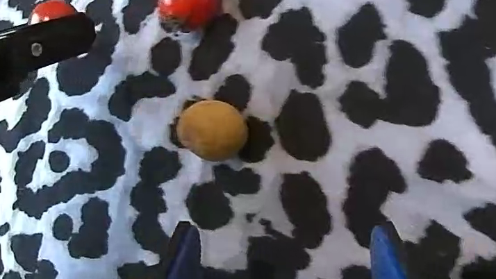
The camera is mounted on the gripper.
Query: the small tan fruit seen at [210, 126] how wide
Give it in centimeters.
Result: 2.7 centimeters.
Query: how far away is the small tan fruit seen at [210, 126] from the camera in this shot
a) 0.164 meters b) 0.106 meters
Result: a)
